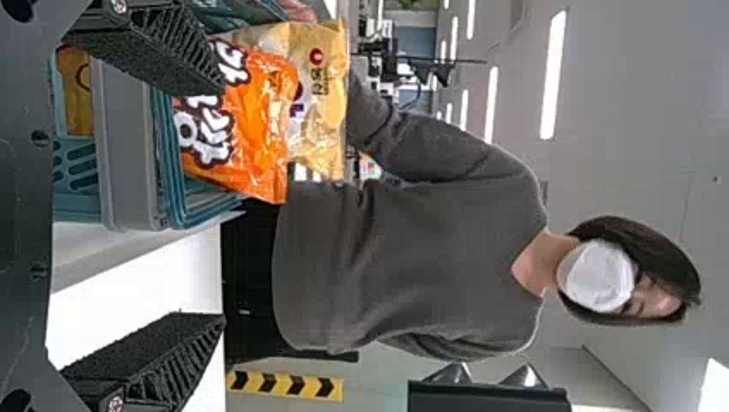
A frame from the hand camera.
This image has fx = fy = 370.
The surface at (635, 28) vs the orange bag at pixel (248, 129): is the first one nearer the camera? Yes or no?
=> No.
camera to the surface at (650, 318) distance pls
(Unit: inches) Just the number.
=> 27.2
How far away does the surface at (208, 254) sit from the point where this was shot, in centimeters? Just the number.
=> 61.0
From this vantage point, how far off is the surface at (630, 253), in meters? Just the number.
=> 0.681
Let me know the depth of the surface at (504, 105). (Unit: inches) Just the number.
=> 217.2
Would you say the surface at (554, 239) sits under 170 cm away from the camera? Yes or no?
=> Yes.
